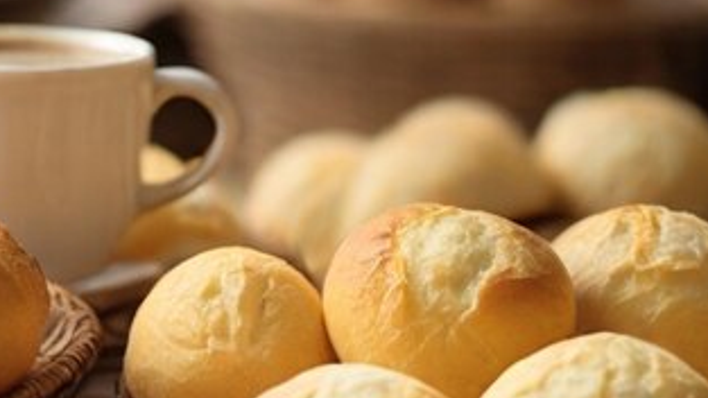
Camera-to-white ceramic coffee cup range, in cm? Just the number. 83.4
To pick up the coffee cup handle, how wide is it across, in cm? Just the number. 2.6
